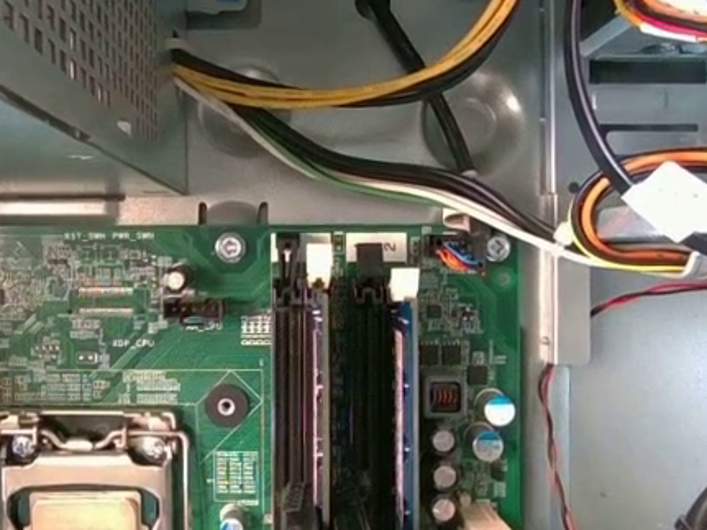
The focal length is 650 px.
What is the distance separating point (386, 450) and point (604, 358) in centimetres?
8.0

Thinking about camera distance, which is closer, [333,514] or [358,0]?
[333,514]

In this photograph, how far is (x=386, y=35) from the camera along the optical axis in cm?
18.9

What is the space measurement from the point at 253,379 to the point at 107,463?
0.045 metres

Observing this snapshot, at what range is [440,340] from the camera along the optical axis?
0.593ft

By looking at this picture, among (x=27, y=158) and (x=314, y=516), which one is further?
(x=314, y=516)

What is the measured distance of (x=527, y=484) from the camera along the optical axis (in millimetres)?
191

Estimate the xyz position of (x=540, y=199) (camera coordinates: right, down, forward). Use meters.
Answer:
(0.053, -0.019, 0.193)

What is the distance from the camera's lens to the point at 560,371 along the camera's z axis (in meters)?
0.197

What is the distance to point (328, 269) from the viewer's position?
0.519 feet

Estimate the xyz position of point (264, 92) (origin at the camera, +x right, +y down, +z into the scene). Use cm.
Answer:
(-2.1, -4.2, 15.5)

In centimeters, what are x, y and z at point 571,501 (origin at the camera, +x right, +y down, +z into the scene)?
(6.4, 7.0, 19.9)

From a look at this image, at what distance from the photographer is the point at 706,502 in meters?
0.143

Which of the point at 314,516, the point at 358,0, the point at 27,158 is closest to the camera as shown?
the point at 27,158

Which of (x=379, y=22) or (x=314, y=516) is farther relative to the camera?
(x=379, y=22)

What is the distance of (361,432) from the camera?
0.160 m

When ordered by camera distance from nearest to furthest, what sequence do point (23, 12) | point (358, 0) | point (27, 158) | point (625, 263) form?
1. point (23, 12)
2. point (27, 158)
3. point (625, 263)
4. point (358, 0)

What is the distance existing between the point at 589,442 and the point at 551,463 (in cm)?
1.8

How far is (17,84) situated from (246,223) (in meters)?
0.117

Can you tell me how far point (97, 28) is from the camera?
98 mm

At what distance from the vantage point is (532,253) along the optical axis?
191 mm

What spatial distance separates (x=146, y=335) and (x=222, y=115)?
0.214 feet

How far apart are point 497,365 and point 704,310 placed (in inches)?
2.71
